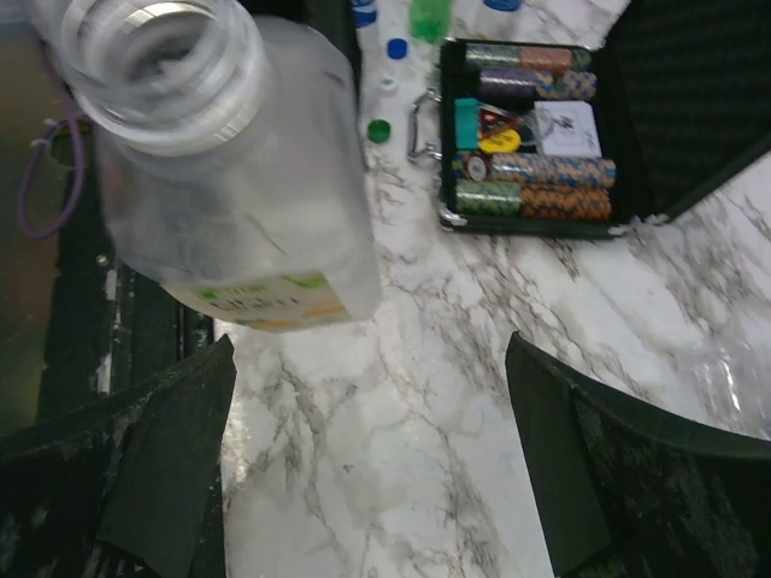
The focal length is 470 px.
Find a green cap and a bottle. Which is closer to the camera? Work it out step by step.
Green cap: pixel (378, 129), depth ≈ 58.3 cm
Bottle: pixel (488, 23), depth ≈ 64.5 cm
Compare the depths: 58.3 < 64.5
Answer: green cap
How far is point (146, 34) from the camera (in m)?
0.096
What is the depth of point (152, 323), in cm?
46.9
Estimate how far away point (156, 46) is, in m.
0.097
